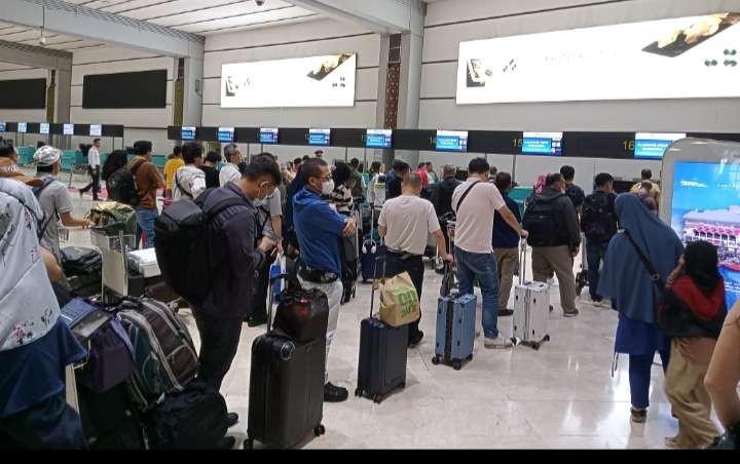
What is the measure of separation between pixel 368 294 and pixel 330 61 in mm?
12768

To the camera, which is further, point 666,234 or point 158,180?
point 158,180

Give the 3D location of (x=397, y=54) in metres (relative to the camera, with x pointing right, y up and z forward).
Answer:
(0.75, 4.88, 15.83)

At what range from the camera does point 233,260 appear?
2.78 metres

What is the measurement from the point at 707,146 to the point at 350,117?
14153mm

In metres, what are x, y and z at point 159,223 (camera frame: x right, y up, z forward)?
(-1.00, 0.04, 2.72)

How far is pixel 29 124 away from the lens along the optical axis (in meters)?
25.9

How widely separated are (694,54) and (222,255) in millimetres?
11615

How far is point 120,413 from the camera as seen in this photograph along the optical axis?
7.95ft

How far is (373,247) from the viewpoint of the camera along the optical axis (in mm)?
6461

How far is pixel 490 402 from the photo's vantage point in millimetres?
3883

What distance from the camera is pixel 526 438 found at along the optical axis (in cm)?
338

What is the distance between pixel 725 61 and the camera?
10.9 m

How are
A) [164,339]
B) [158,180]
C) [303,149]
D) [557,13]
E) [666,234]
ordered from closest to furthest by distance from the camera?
[164,339] → [666,234] → [158,180] → [557,13] → [303,149]

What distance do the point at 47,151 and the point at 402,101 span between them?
40.5 ft

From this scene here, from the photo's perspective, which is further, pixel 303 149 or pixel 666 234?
pixel 303 149

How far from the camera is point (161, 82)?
23.3 m

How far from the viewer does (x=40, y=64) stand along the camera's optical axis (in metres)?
27.6

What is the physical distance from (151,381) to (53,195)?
7.14 ft

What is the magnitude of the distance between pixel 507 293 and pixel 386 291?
268cm

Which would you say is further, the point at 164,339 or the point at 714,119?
the point at 714,119

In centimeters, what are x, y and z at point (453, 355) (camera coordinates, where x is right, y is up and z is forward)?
(66, -98, 454)

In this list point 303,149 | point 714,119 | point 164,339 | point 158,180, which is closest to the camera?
point 164,339
